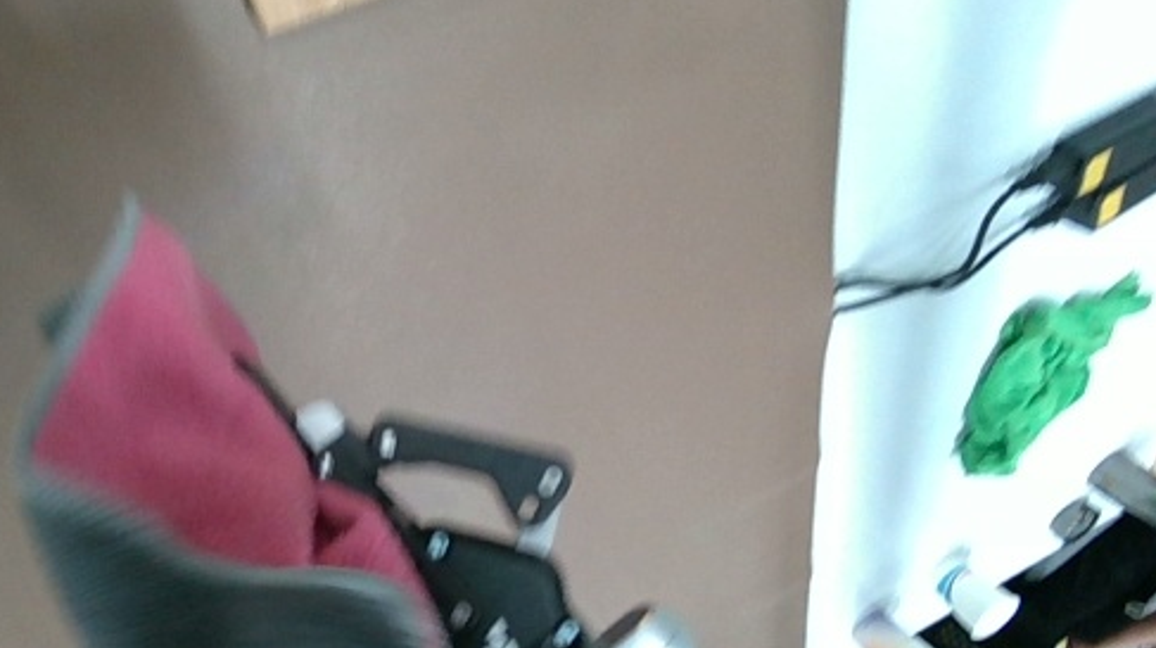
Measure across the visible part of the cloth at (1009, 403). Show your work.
Actual size ≈ 20.8 cm
Edges: (964, 467), (1090, 294)
Size in pixels = √((1090 - 964)² + (467 - 294)²) = 214 px
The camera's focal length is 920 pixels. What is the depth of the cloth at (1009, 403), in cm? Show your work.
Distance = focal length · actual size / size in pixels = 920 · 20.8 / 214 = 89.4 cm
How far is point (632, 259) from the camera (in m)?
0.616
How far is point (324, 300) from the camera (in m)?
0.529
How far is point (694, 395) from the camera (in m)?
0.730
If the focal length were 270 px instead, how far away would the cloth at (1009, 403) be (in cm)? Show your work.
Distance = focal length · actual size / size in pixels = 270 · 20.8 / 214 = 26.2 cm
